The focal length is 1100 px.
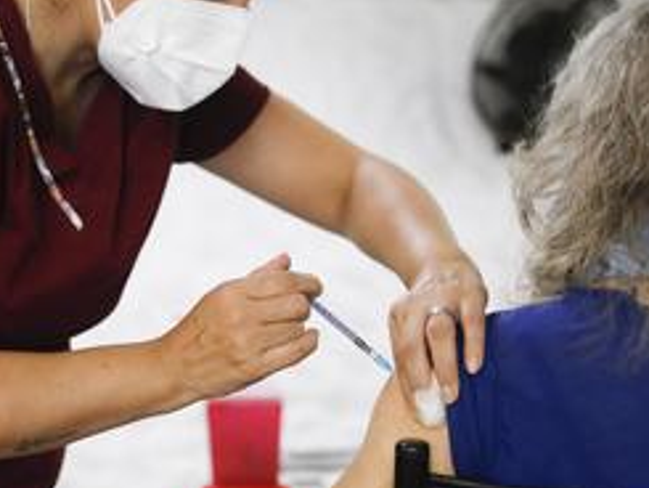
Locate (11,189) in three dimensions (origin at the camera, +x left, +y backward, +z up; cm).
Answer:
(32, -111, 6)

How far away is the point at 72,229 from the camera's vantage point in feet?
3.79

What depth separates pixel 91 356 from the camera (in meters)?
0.99

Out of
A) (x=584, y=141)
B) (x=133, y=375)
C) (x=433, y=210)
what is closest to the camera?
(x=133, y=375)

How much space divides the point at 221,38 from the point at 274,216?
7.72 feet

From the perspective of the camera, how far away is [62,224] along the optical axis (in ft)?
3.78

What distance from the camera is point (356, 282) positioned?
3.60 meters

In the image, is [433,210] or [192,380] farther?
[433,210]

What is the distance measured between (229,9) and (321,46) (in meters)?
2.41

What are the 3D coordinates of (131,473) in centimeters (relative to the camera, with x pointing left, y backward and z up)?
(62, -353, -74)

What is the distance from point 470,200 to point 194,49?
8.25ft

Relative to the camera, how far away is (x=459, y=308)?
42.6 inches

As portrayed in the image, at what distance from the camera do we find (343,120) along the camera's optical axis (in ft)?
11.8

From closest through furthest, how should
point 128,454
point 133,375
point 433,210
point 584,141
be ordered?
point 133,375 → point 584,141 → point 433,210 → point 128,454

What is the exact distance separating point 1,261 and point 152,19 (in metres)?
0.30

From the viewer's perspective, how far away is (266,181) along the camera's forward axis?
1.54m

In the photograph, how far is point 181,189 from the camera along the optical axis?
3.55 metres

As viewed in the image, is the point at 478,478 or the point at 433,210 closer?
the point at 478,478

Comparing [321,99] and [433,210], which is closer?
[433,210]

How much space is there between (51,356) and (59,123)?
1.10ft

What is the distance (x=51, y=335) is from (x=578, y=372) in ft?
1.90

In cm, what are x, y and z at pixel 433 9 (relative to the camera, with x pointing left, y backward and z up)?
(-35, -361, 76)

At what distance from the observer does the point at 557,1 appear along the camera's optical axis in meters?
3.28
